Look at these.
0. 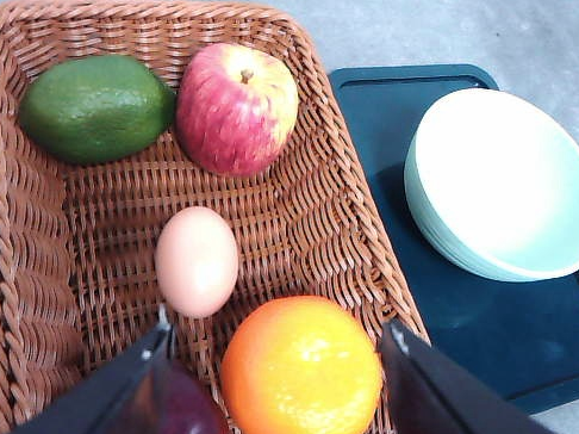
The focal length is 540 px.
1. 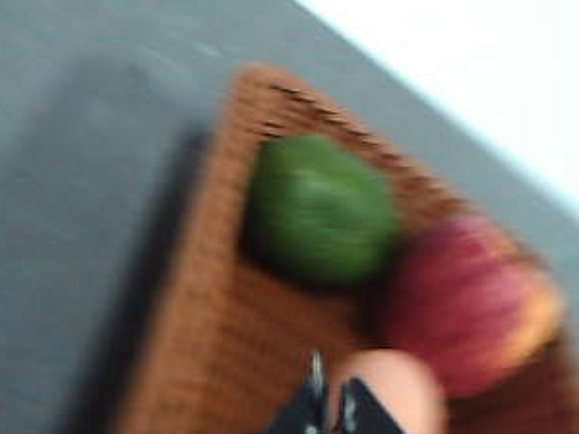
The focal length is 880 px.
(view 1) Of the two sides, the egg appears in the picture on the right.
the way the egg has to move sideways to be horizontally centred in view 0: right.
